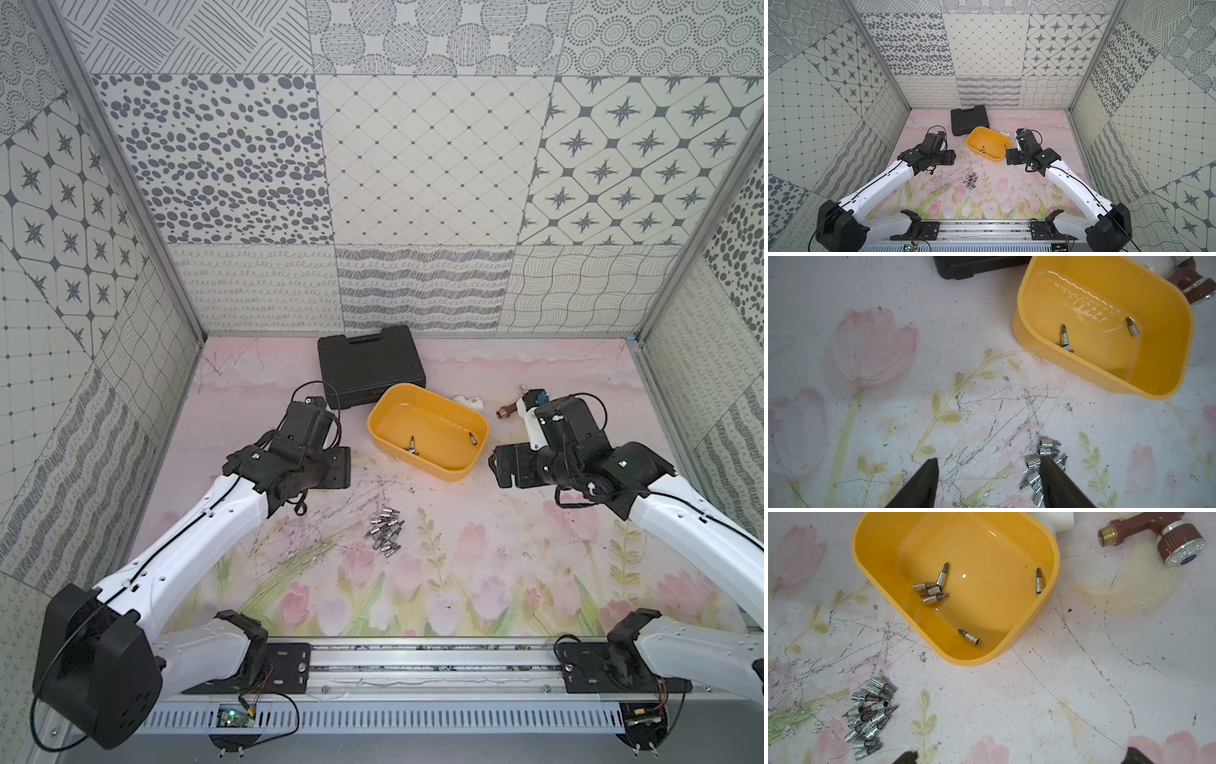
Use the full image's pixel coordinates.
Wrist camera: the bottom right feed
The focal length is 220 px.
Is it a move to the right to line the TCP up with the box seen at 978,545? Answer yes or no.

No.

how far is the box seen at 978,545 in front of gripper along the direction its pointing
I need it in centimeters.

Around 26.6 cm forward.

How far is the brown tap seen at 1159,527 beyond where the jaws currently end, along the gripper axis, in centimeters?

21.1 cm more.

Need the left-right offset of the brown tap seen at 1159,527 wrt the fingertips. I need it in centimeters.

Approximately 15.7 cm right.

